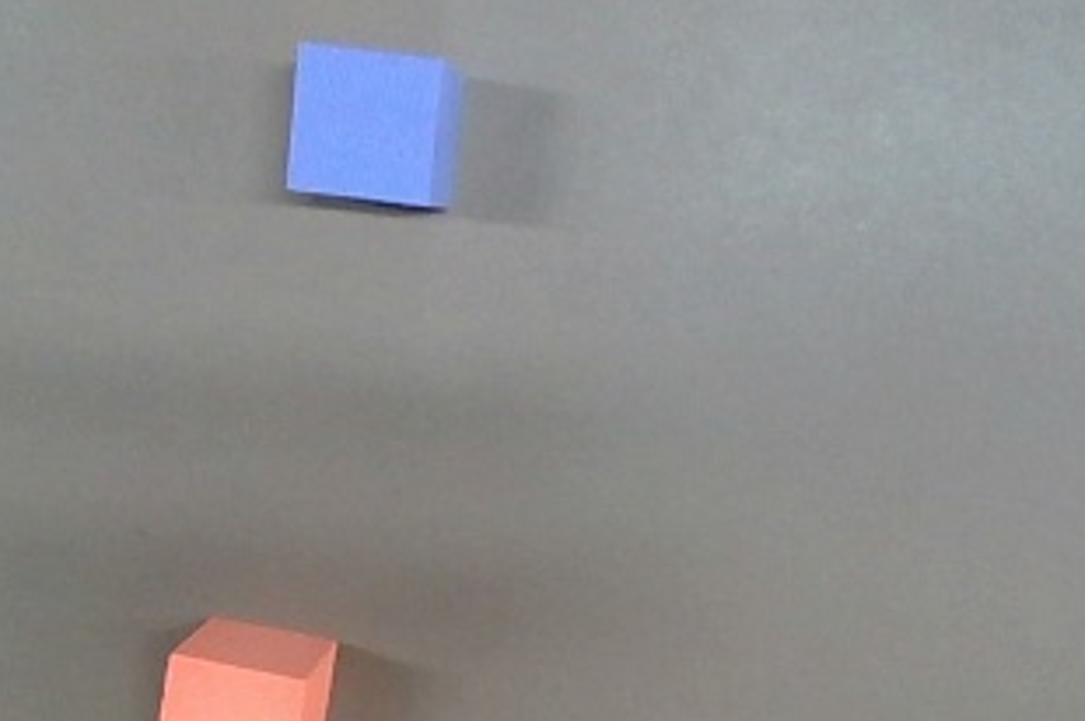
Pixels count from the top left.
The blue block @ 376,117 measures 6.8 centimeters across.
